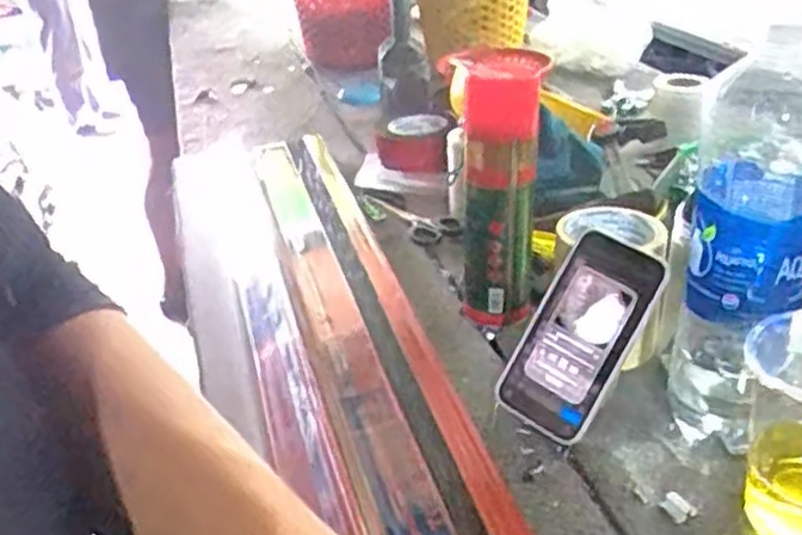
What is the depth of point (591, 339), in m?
0.649
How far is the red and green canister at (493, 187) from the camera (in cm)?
74.7
